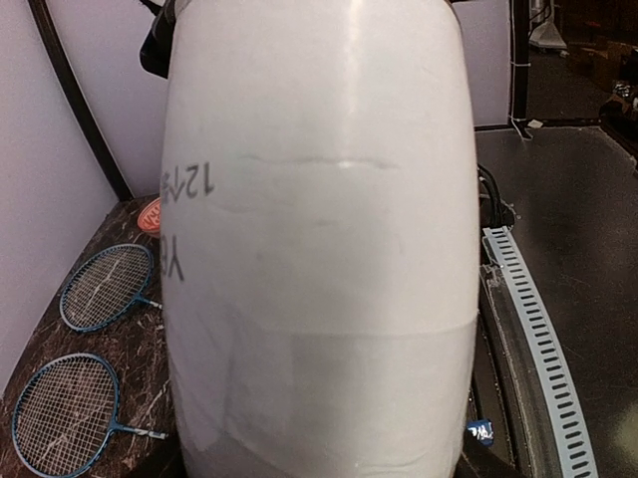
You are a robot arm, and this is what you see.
the surface at (x=500, y=344) distance to camera (centimeters) = 31.8
the tube at (x=314, y=249) to the surface at (x=360, y=75) dist (centimeters) = 2.5
range to the tube at (x=314, y=249) (centimeters) = 4.5
the surface at (x=221, y=142) ↔ the surface at (x=500, y=344) distance (centimeters) = 36.9
range to the surface at (x=594, y=377) (centimeters) = 25.0
camera range to the surface at (x=375, y=375) (centimeters) = 4.5
measured depth of the surface at (x=585, y=304) (centimeters) = 31.5
